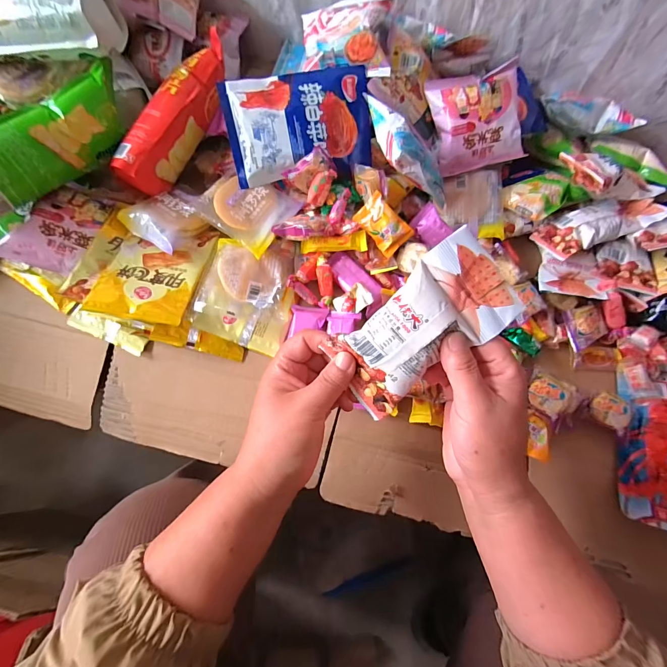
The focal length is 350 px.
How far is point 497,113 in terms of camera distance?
43.5 cm

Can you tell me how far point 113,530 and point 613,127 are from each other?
2.488 feet

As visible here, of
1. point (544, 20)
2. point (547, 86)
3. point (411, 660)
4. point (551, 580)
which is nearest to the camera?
point (551, 580)

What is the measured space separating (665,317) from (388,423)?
1.156 ft

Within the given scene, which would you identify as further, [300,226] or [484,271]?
[300,226]

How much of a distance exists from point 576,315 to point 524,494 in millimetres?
283

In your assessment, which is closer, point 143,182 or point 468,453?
point 468,453

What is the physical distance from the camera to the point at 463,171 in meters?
0.466

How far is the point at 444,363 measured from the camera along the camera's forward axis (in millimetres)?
254

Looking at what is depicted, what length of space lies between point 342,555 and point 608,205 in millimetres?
706

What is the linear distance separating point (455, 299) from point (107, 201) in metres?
0.444

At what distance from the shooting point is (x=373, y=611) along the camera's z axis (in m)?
0.718

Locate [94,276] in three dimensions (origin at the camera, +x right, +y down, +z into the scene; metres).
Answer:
(-0.273, -0.065, 0.393)

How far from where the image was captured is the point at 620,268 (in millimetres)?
432

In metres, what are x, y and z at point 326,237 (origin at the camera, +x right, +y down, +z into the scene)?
(-0.009, -0.119, 0.427)

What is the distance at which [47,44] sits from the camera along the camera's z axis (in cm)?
38.0

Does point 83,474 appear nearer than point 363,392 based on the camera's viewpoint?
No

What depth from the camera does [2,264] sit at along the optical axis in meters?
0.440

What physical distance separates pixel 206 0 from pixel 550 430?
752 mm

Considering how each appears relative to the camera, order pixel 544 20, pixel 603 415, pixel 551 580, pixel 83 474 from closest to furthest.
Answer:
pixel 551 580 < pixel 603 415 < pixel 544 20 < pixel 83 474

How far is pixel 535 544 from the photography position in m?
0.240

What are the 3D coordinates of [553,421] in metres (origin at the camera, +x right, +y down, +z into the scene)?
(0.244, 0.097, 0.382)

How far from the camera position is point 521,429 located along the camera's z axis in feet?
0.801
